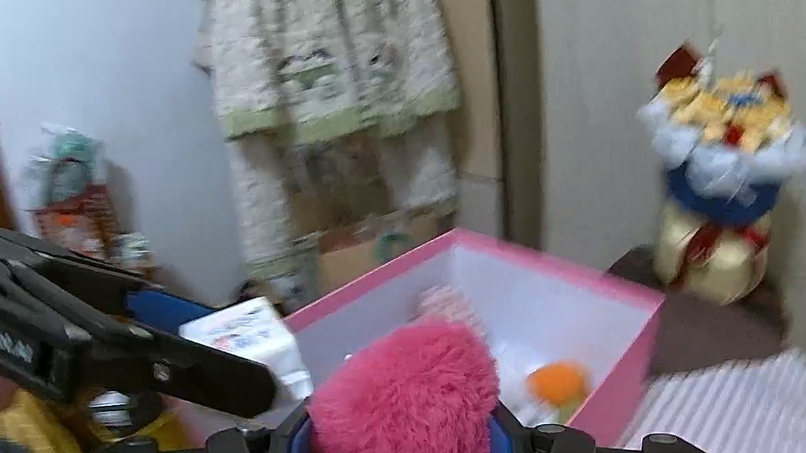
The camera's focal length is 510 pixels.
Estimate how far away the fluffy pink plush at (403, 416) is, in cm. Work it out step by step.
Actual size ≈ 4.5 cm
Edges: (310, 416), (488, 416)
Apparent size = 488 - 310 = 178 px
Depth = focal length × actual size / apparent size = 510 × 4.5 / 178 = 12.9 cm
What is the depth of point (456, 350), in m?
0.136
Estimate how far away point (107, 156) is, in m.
1.268
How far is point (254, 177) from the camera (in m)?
1.033
